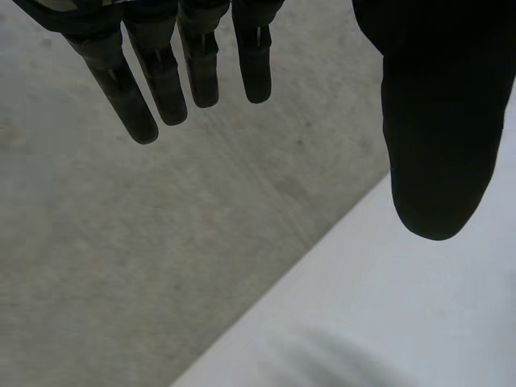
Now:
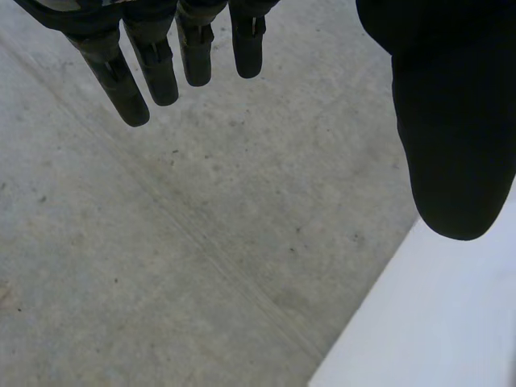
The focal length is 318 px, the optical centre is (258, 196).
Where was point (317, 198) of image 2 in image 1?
[332, 97]
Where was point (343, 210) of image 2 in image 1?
[355, 114]
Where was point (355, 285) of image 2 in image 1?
[353, 187]
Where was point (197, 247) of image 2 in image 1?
[207, 122]
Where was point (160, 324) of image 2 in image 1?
[165, 188]
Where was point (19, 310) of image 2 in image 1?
[25, 150]
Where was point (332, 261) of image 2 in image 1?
[336, 161]
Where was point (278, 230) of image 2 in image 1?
[289, 121]
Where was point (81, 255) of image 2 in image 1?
[89, 108]
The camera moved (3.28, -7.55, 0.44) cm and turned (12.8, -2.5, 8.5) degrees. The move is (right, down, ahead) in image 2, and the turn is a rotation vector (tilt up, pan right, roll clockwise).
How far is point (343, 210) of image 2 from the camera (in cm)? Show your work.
Same point in image 1: (355, 114)
Lens distortion: small
Corrected for the turn = (355, 114) rotated by (-12.8, 2.5, -8.5) degrees = (359, 172)
Shift in y = 172 - 210 = -38 px
Pixels from centre = 172 - 196 = -24 px
Depth = (focal length · move down - pixels from centre · move ahead) / shift = (318 · (-7.55) - (-24) · 0.44) / (-38) = (-2400.9 - (-10.56)) / (-38) = -2390.34 / (-38) = 62.9 cm
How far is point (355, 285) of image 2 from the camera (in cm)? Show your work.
Same point in image 1: (353, 187)
Lens distortion: small
Corrected for the turn = (353, 187) rotated by (-12.8, 2.5, -8.5) degrees = (373, 243)
Shift in y = 243 - 285 = -42 px
Pixels from centre = 243 - 196 = 47 px
Depth = (focal length · move down - pixels from centre · move ahead) / shift = (318 · (-7.55) - 47 · 0.44) / (-42) = (-2400.9 - 20.68) / (-42) = -2421.58 / (-42) = 57.7 cm
